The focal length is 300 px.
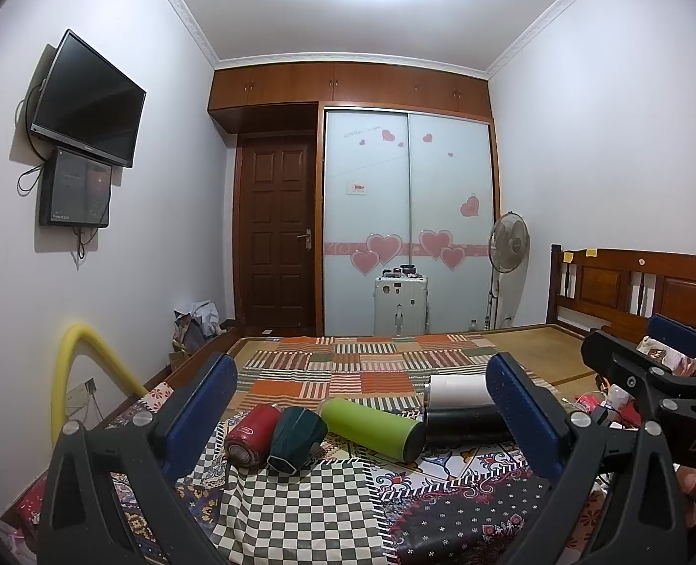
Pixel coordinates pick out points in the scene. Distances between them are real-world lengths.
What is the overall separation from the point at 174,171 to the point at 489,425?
7.196ft

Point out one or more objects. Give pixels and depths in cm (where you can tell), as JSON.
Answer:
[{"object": "red cup", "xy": [250, 435], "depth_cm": 35.9}, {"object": "lime green tumbler", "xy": [372, 420], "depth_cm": 40.0}, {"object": "yellow tube", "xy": [61, 364]}, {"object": "dark green faceted cup", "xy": [295, 437], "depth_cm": 35.8}, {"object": "white cup", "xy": [456, 390], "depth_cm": 44.6}, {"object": "patchwork mat", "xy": [376, 370], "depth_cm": 115.1}]

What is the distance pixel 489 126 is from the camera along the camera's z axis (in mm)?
2216

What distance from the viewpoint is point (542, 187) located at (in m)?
1.678

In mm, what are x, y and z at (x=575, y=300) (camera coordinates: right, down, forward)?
(1314, 119, 1377)

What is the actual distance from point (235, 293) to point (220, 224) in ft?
2.308

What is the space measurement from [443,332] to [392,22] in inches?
99.12

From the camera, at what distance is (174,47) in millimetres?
1288

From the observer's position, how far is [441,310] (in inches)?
94.55

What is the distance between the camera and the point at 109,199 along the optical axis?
1009mm

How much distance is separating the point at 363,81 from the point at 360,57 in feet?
0.831

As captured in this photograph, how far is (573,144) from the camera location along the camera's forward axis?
1.273m

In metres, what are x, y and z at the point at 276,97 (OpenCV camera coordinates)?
(-0.613, -1.531, 2.113)

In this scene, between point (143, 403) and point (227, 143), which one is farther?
point (227, 143)

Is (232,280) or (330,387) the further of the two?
(232,280)

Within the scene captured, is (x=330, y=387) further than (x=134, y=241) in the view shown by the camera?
No

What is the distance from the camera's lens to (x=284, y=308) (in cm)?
295.3

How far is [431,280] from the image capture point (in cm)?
237.5
